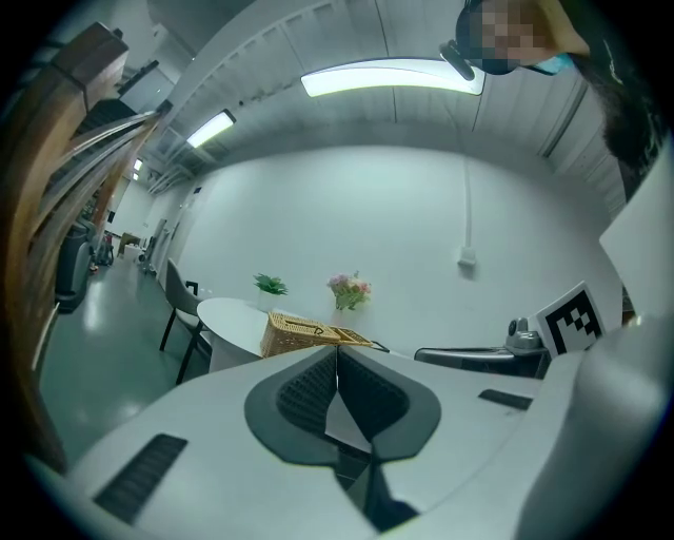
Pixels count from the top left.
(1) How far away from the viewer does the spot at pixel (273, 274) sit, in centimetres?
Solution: 114.6 cm
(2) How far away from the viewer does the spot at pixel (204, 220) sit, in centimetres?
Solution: 178.5 cm
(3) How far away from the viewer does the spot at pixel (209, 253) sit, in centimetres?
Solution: 153.2 cm
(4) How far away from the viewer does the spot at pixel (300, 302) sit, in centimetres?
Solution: 102.0 cm
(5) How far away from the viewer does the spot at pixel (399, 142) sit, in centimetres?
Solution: 110.4 cm
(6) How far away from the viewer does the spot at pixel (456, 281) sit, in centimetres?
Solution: 75.9 cm
